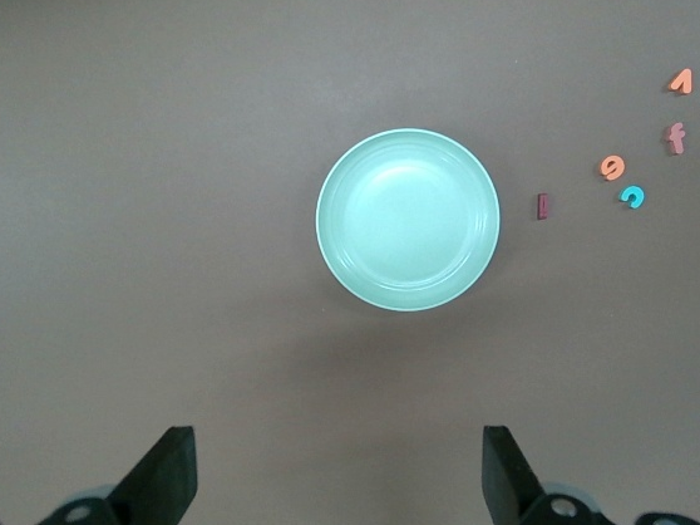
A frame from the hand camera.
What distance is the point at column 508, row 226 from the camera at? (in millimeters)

540 millimeters.

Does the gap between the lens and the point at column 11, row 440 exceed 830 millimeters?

no

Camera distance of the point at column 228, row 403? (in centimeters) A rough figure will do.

It's about 60 centimeters away.

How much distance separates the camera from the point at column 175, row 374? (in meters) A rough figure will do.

0.59 meters from the camera.

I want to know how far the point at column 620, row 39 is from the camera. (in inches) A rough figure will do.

About 20 inches.

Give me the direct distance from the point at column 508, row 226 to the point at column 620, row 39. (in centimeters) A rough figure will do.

About 23 centimeters apart.

